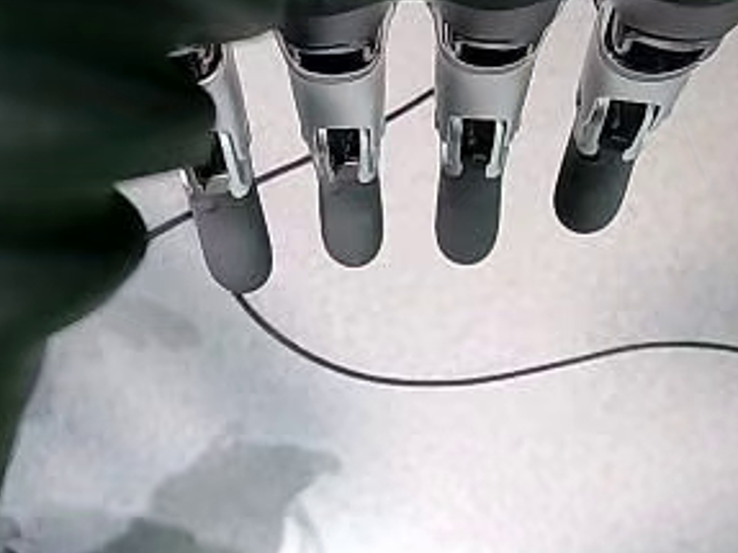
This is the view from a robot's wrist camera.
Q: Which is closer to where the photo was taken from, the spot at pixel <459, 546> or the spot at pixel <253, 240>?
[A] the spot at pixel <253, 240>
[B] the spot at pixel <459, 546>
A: [A] the spot at pixel <253, 240>
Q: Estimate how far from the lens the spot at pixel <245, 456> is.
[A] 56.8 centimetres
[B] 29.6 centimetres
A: [A] 56.8 centimetres
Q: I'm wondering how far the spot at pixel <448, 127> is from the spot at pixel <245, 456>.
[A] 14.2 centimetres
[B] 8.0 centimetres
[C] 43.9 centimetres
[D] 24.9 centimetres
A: [C] 43.9 centimetres
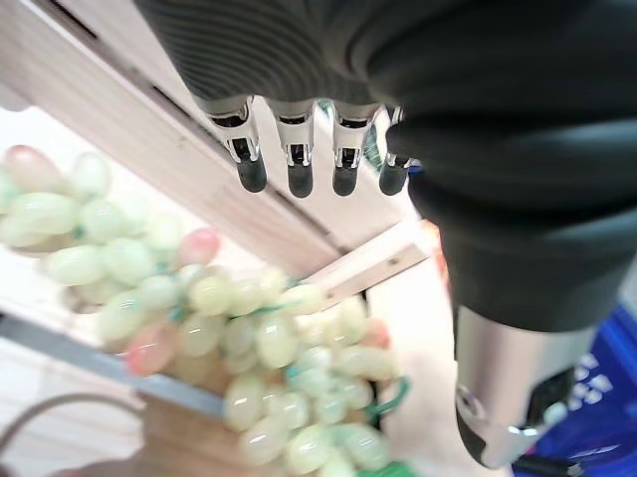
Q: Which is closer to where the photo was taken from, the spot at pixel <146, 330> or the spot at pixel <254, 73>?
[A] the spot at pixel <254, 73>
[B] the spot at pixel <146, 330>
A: [A] the spot at pixel <254, 73>
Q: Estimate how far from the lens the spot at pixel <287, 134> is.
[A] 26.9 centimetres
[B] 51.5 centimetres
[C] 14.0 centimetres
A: [C] 14.0 centimetres
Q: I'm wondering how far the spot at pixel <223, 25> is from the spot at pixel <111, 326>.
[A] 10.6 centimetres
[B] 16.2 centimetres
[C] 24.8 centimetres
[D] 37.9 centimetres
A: [B] 16.2 centimetres
